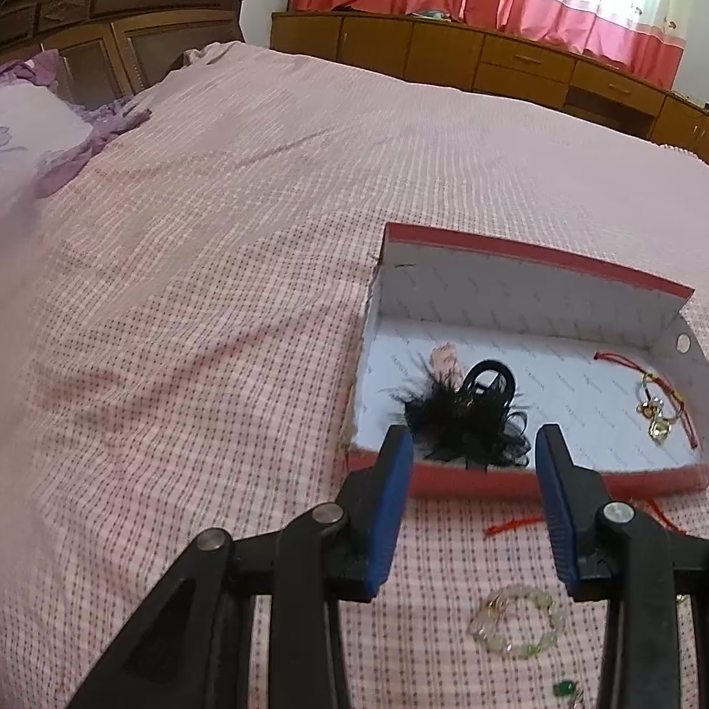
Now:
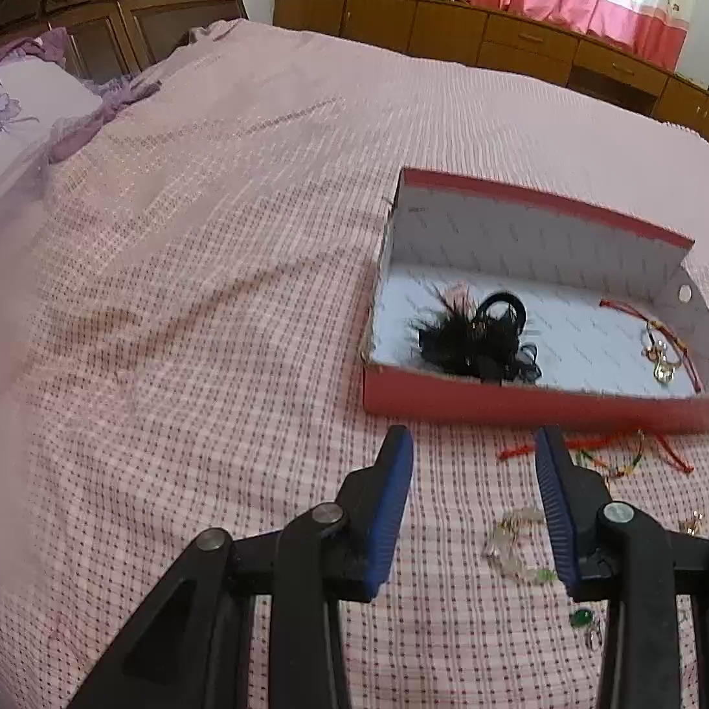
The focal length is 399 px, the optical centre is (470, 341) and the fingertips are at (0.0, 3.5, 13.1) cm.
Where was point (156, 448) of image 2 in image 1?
[145, 520]
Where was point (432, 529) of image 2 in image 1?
[418, 608]
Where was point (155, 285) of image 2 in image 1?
[138, 344]
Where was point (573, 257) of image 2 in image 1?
[568, 309]
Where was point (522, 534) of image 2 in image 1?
[508, 611]
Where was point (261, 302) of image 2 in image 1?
[245, 366]
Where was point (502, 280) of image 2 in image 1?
[493, 335]
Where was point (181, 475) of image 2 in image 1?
[171, 550]
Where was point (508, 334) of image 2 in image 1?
[496, 407]
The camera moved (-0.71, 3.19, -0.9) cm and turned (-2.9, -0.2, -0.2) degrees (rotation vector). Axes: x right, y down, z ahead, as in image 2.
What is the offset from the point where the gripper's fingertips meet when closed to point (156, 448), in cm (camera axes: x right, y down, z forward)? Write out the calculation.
Match in image 1: (145, 520)
Lens distortion: too large to triangulate
Depth ≈ 16.2 cm
Right of the camera ≈ -17.2 cm
Down from the camera ≈ 5.9 cm
Offset = (right, down, depth) - fingertips = (-17.2, 5.9, 16.2) - (0.0, 3.5, 13.1) = (-17.2, 2.4, 3.1) cm
Would closing now pinch that exact spot? no
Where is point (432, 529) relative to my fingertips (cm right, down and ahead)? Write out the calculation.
Match in image 1: (418, 608)
Lens distortion: too large to triangulate
Depth ≈ 18.3 cm
Right of the camera ≈ -1.9 cm
Down from the camera ≈ 9.4 cm
Offset = (right, down, depth) - fingertips = (-1.9, 9.4, 18.3) - (0.0, 3.5, 13.1) = (-1.9, 5.9, 5.2) cm
Would closing now pinch that exact spot? no
